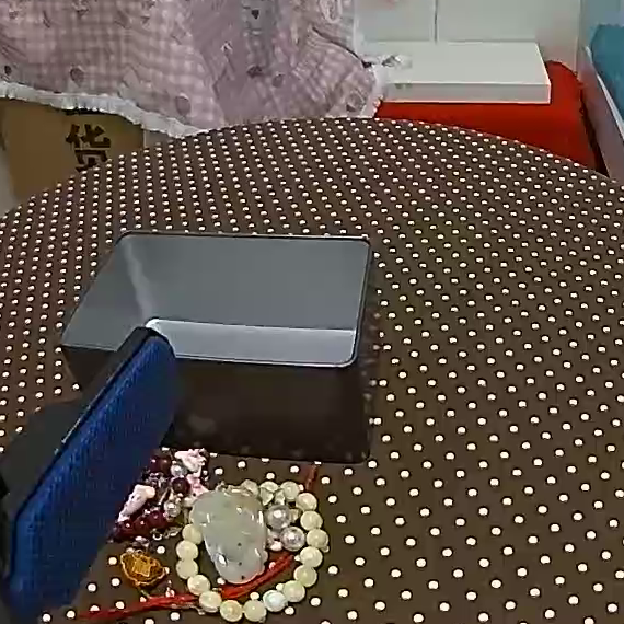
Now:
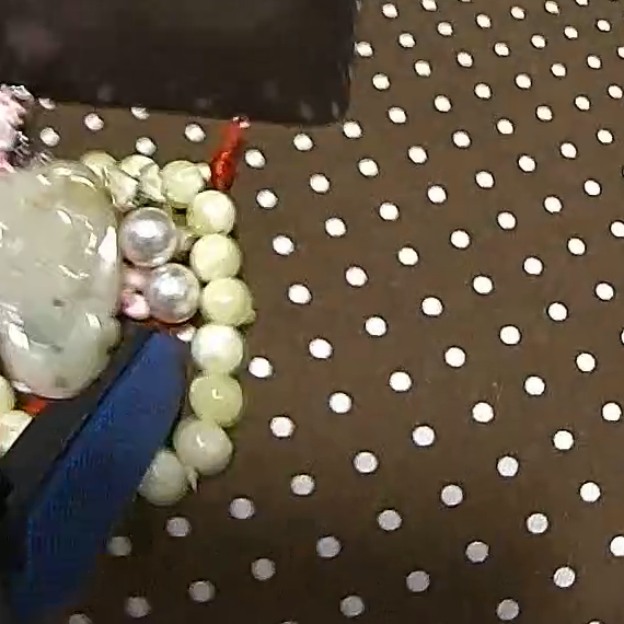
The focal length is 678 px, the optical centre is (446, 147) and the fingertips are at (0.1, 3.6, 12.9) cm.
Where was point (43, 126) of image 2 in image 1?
[215, 465]
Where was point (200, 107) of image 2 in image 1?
[295, 456]
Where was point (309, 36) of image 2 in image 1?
[346, 424]
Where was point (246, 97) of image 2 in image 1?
[318, 450]
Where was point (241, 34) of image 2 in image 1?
[313, 424]
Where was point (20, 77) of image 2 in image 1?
[198, 441]
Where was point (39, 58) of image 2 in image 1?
[208, 432]
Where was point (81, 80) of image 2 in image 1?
[231, 443]
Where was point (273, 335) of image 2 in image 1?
[340, 557]
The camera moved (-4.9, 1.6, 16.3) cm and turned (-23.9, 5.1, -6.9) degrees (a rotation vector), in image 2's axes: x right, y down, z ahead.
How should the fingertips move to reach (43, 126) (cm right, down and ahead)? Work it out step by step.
In image 1: (215, 465)
Lens distortion: large, but it has little effect on this depth
Corrected for the turn = (215, 465) rotated by (23.9, -5.1, 6.9) degrees = (151, 136)
Disparity in x = 151 - 43 = 108 px
Pixels from centre = 151 - 446 = -295 px
Depth = (focal length × move right - pixels from centre × move ahead) / disparity = (678 × (-4.9) - (-295) × 16.3) / 108 = (-3322.2 - (-4808.5)) / 108 = 1486.3 / 108 = 13.8 cm
Right of the camera ≈ -9.4 cm
Down from the camera ≈ -0.5 cm
From the fingertips = (right, down, depth) - fingertips = (-9.4, -0.5, 13.8) - (0.1, 3.6, 12.9) = (-9.5, -4.1, 0.9) cm
If I closed now, would that point be between the fingertips? no
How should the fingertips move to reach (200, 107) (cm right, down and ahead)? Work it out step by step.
In image 1: (295, 456)
Lens distortion: too large to triangulate
Depth ≈ 15.3 cm
Right of the camera ≈ -5.8 cm
Down from the camera ≈ -0.9 cm
From the fingertips = (right, down, depth) - fingertips = (-5.8, -0.9, 15.3) - (0.1, 3.6, 12.9) = (-5.9, -4.5, 2.4) cm
If I closed now, would that point be between the fingertips? no
